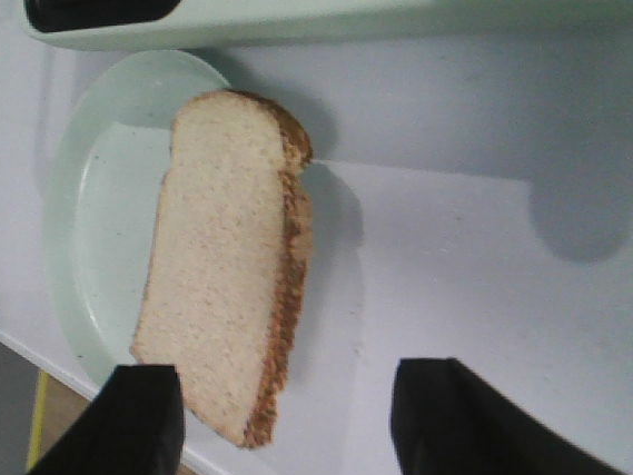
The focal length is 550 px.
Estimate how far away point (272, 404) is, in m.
0.215
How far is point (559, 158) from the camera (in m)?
0.187
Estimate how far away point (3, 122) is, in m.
0.433
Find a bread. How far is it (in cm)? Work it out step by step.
Position in the image: (227, 266)
Edges: (200, 418), (258, 95)
Apparent size = √((258 − 200)² + (418 − 95)²) = 328 px
True size ≈ 13.6 cm
Distance from the camera = focal length × true size ÷ apparent size = 550 × 13.6 ÷ 328 = 22.8 cm
